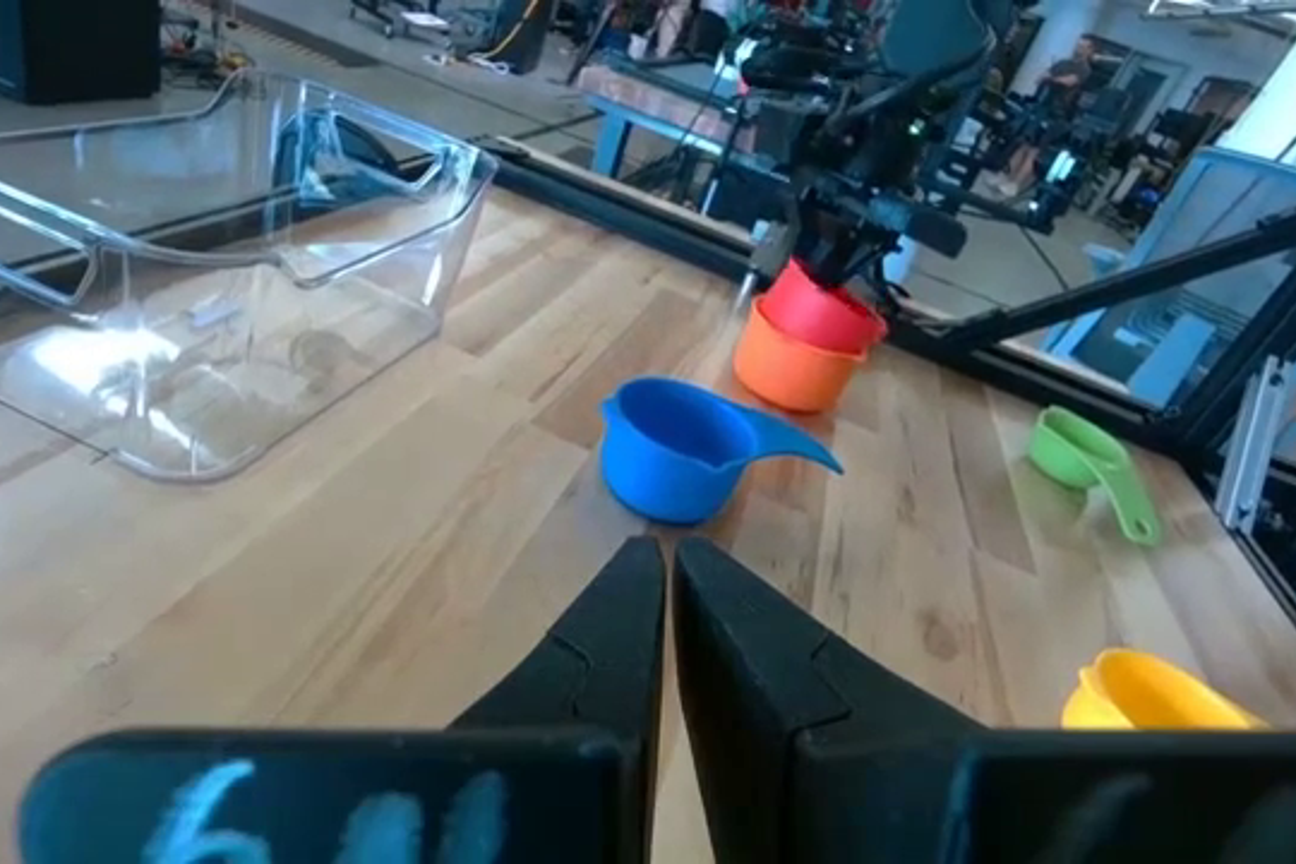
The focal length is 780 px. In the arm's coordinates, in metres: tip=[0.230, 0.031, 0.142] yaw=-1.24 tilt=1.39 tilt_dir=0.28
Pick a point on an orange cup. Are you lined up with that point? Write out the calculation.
Orange cup: at (793, 370)
Going straight down, the gripper lands: below the picture
Error right in the picture ≈ 0.151 m
Error up in the picture ≈ 0.382 m
Picture right, in the arm's axes = (cos(yaw), sin(yaw)) = (cos(-1.24), sin(-1.24)) = (0.325, -0.946)
Picture up, in the arm's axes = (-sin(yaw), cos(yaw)) = (0.946, 0.325)
Move = error right × picture right + error up × picture up = 0.151 × (0.325, -0.946) + 0.382 × (0.946, 0.325) = (0.410, -0.019) m
Goal = tip + move = (0.230, 0.031) + (0.410, -0.019) = (0.640, 0.012) m
Distance to move = √(0.410² + (-0.019)²) = 0.410 m
Lined up (within 0.02 m)? 0.410 ≥ 0.02, so no
